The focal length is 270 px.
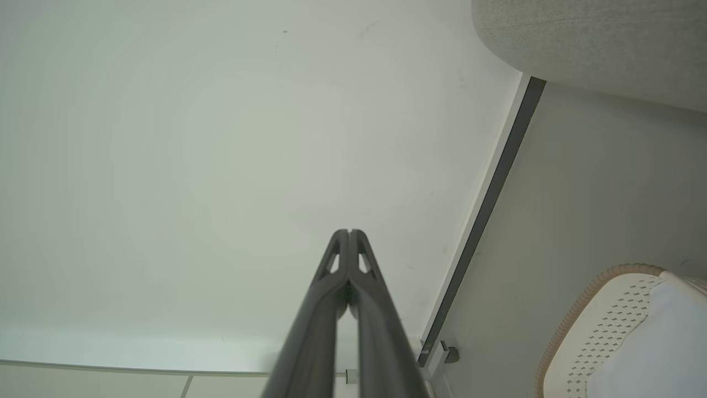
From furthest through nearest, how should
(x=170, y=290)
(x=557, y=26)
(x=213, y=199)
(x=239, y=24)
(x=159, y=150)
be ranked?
(x=170, y=290) > (x=213, y=199) > (x=159, y=150) > (x=239, y=24) > (x=557, y=26)

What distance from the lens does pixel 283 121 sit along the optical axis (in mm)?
625

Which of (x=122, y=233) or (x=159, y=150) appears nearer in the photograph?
(x=159, y=150)

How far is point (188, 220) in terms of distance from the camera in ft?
2.443

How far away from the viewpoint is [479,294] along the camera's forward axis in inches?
33.07

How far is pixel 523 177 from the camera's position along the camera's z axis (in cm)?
67.6

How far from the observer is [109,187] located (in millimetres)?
671

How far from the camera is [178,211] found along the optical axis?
727 mm

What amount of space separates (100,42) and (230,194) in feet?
1.312

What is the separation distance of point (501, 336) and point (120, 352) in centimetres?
138.7

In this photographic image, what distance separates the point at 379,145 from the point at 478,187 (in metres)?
0.313

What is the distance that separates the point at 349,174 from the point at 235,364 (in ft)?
3.183

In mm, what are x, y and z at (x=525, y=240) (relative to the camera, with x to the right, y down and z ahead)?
(431, 51, 663)

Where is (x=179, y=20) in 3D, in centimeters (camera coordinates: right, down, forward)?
(-33.7, -38.9, 50.4)

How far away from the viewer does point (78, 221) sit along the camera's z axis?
28.03 inches

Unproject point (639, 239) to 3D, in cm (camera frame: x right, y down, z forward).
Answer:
(46.0, 3.2, 40.6)

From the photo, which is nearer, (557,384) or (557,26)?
(557,26)

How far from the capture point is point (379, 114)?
2.065 feet

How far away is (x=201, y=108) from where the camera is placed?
595 mm

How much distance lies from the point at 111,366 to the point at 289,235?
40.11 inches

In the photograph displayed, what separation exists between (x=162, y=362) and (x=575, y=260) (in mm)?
1441

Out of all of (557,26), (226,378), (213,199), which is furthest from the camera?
(226,378)

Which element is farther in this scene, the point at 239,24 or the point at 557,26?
the point at 239,24
